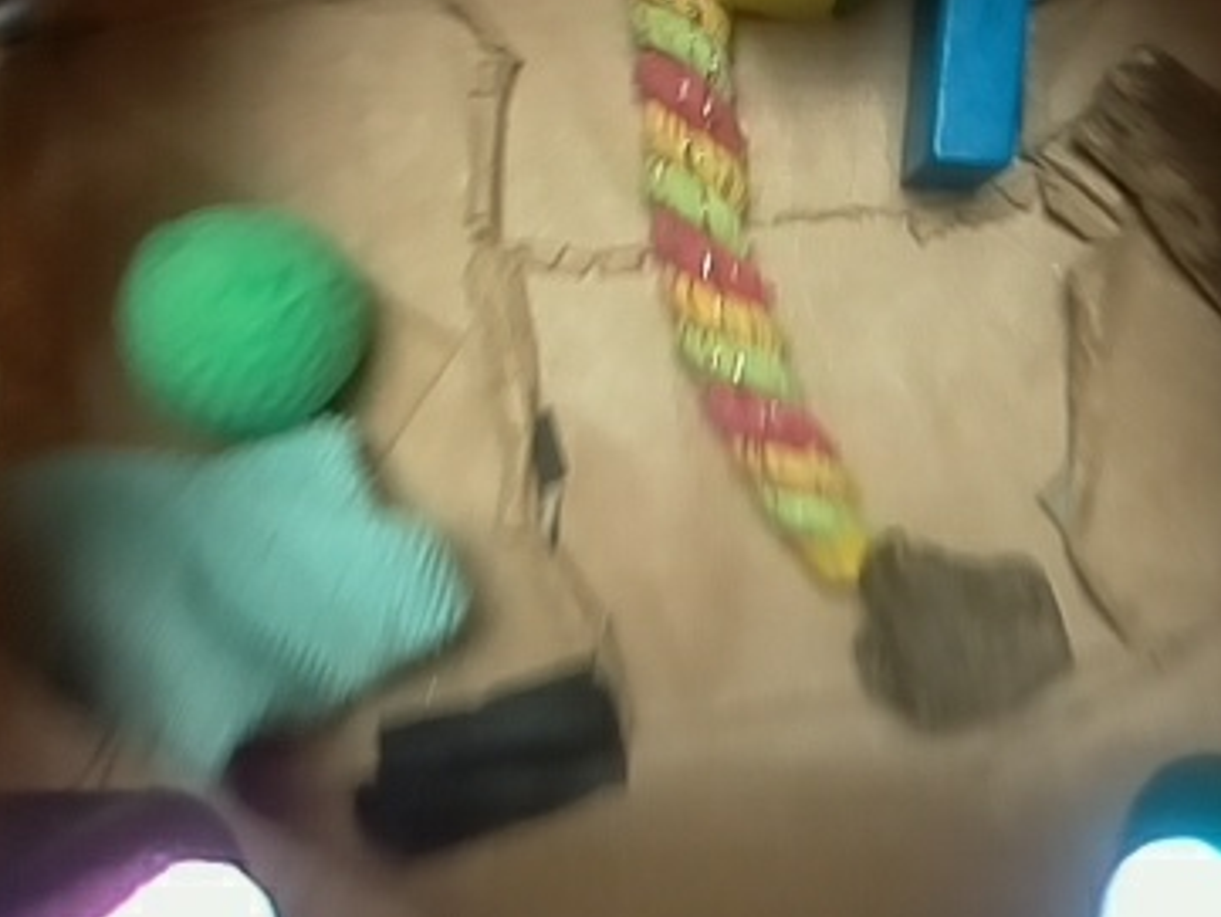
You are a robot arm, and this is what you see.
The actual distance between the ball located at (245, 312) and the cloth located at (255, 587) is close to five centimetres.
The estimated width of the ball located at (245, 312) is four centimetres.
